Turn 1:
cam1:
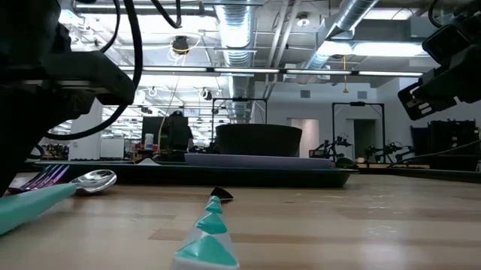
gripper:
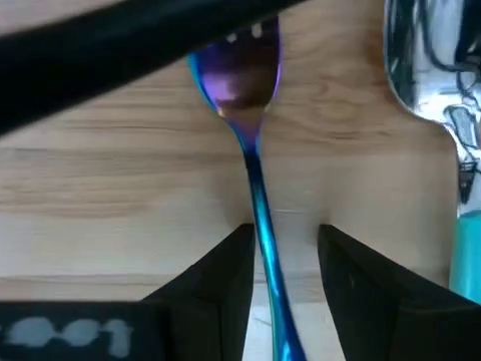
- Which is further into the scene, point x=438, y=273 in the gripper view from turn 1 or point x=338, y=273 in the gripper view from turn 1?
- point x=438, y=273 in the gripper view from turn 1
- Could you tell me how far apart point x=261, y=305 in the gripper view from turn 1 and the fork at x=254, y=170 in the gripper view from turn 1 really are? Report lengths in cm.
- 5.8 centimetres
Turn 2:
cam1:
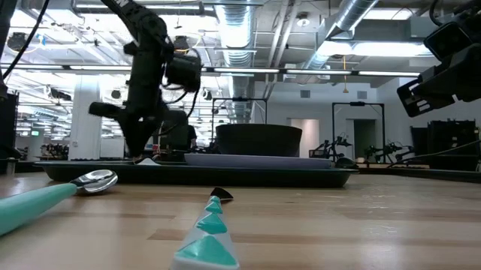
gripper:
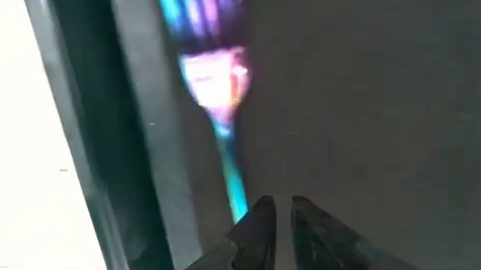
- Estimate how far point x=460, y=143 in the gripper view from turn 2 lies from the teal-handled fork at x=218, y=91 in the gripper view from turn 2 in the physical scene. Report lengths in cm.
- 9.6 centimetres
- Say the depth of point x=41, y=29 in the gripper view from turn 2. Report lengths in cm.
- 11.3 centimetres
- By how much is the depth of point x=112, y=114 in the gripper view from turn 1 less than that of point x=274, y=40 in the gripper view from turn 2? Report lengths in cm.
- 2.6 centimetres
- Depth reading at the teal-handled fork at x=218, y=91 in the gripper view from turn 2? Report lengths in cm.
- 12.8 centimetres
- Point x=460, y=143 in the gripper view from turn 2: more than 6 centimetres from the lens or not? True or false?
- true
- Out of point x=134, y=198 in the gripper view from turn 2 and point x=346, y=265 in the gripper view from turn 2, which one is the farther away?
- point x=134, y=198 in the gripper view from turn 2
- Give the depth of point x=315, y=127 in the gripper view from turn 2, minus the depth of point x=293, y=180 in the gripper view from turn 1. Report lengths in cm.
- 2.8 centimetres
